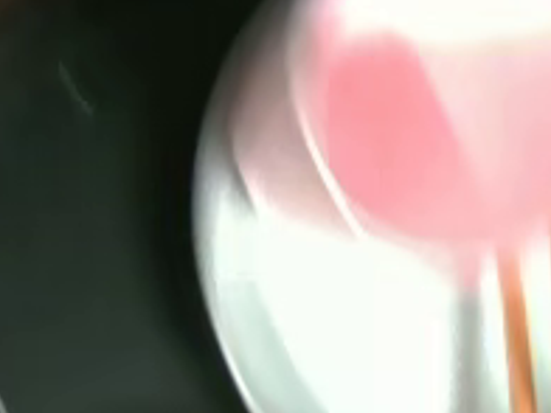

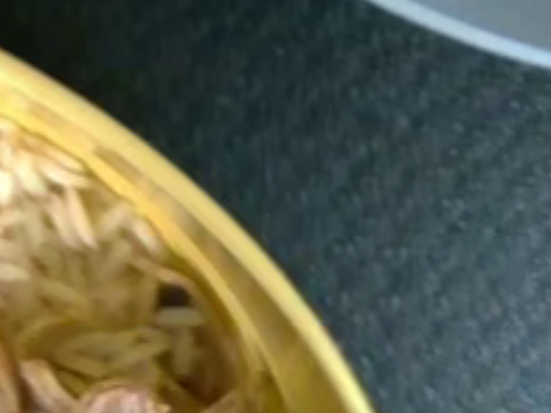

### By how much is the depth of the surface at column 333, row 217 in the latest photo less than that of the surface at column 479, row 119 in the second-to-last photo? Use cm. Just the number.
11

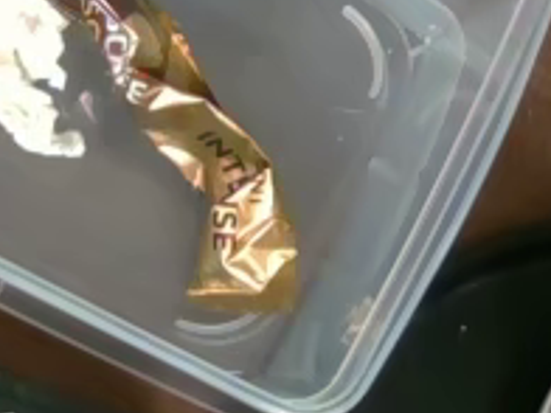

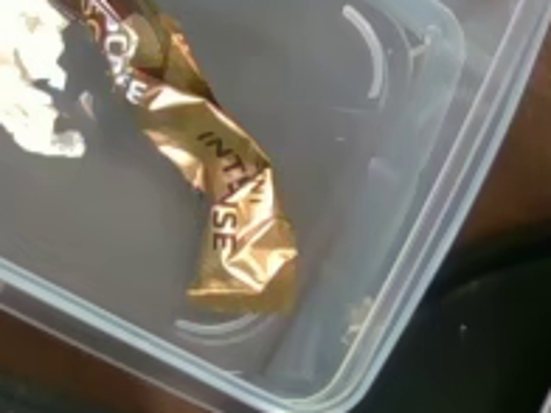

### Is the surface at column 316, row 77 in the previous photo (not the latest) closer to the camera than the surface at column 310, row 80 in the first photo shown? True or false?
false

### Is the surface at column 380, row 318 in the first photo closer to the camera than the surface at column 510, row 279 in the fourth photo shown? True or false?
true

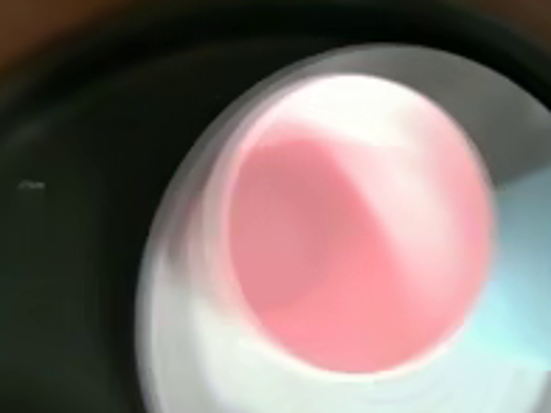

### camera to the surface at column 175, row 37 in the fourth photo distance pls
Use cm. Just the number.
31

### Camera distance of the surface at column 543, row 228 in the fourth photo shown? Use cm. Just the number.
37

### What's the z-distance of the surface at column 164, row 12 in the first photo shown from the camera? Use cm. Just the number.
28

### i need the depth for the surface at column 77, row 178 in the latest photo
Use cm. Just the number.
30

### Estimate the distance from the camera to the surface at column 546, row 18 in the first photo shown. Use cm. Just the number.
22

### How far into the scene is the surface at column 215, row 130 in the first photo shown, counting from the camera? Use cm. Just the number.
28

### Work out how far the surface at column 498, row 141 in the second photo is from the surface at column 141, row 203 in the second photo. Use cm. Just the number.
5

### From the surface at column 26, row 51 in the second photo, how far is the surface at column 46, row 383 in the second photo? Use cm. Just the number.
4

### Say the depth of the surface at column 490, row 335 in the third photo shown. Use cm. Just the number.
37

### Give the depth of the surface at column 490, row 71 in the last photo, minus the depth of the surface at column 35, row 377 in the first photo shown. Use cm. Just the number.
8

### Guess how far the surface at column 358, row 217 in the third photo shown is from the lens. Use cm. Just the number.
37

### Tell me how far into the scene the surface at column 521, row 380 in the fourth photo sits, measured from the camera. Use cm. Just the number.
37

